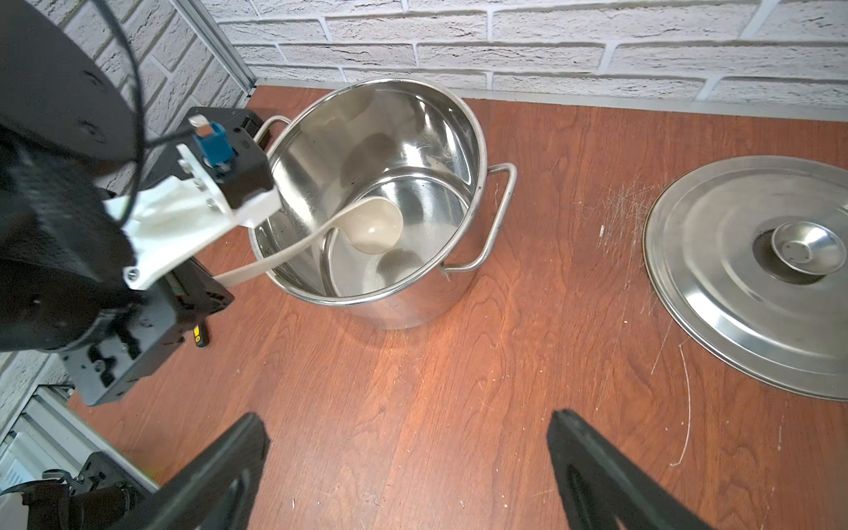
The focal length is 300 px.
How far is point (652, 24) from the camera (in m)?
0.397
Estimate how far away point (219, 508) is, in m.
0.074
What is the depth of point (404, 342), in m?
0.404
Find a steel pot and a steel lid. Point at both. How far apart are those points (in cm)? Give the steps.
Steel pot: pixel (387, 138), depth ≈ 43.2 cm
Steel lid: pixel (740, 289), depth ≈ 32.2 cm
Offset across the image ≈ 43.8 cm
Depth offset = 43.2 − 32.2 = 11.0 cm
Straight-line distance = √(offset across the image² + depth offset²) = √(43.8² + 11.0²) = 45.2 cm
